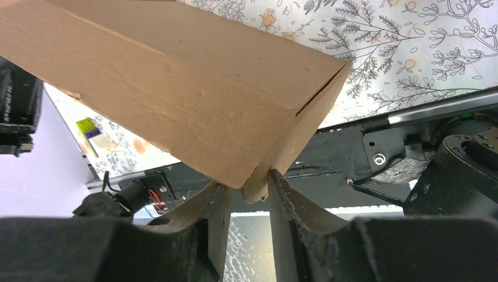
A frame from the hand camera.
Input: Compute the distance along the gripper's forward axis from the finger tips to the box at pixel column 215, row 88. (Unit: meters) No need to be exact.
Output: 0.04m.
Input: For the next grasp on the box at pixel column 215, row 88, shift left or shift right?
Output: Left.
